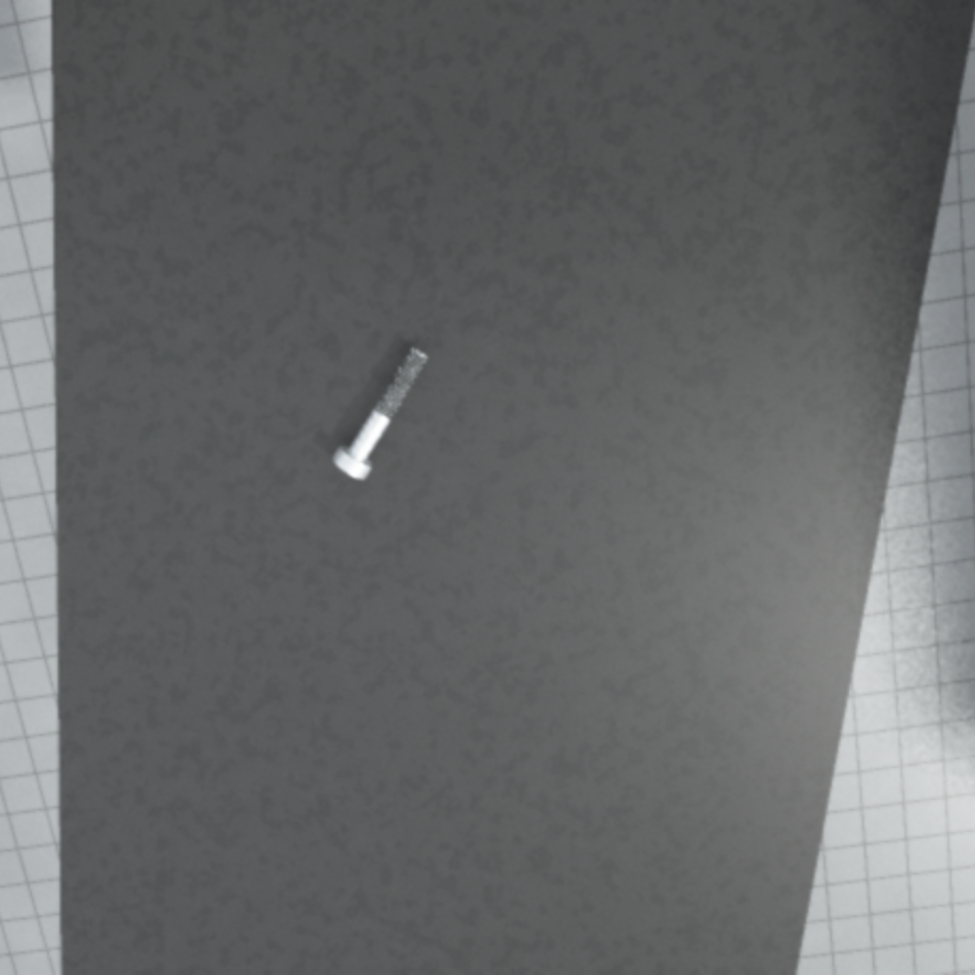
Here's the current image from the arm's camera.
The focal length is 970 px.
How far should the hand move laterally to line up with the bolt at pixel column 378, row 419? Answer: Left 2.0 cm
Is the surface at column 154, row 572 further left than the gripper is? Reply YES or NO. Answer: YES
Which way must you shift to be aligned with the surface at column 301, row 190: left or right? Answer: Left
